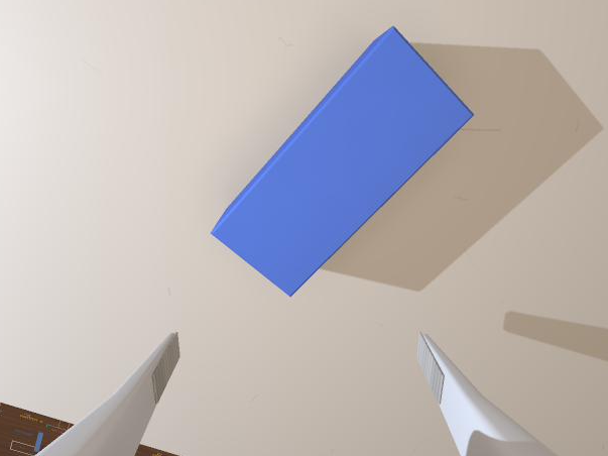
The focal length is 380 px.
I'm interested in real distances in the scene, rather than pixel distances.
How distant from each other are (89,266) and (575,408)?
0.408m

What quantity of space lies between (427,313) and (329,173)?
15.3 centimetres

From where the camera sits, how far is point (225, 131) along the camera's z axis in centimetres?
24.6

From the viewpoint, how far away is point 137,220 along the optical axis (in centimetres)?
26.5

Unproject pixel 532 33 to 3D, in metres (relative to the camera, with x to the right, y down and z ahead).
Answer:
(0.138, -0.117, 0.231)

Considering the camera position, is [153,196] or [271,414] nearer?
[153,196]

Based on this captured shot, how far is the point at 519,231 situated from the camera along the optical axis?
0.890 feet

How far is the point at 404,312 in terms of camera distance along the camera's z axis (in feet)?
0.956

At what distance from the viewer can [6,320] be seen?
0.289m

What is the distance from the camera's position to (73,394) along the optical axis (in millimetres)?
312

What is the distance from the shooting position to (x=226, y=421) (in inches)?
12.73

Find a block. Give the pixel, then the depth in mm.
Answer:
[342,162], 202 mm

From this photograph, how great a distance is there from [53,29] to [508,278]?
0.343 m

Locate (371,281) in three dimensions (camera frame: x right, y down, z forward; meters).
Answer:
(0.050, 0.040, 0.283)

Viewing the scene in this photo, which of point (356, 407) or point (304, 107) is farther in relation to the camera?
point (356, 407)

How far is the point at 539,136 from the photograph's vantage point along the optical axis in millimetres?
250

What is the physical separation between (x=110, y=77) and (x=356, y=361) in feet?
0.875

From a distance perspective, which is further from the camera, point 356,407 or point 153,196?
point 356,407
